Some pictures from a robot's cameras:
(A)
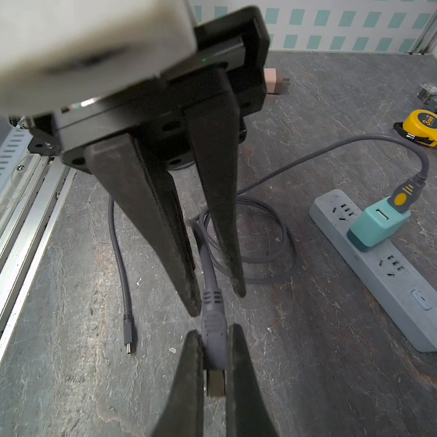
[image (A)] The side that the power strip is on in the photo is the right.
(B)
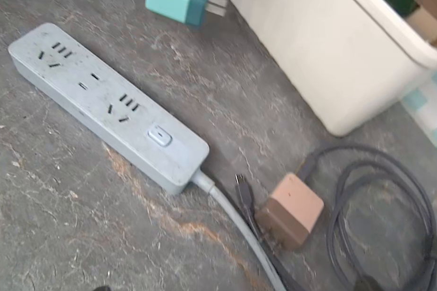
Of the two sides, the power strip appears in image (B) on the left.
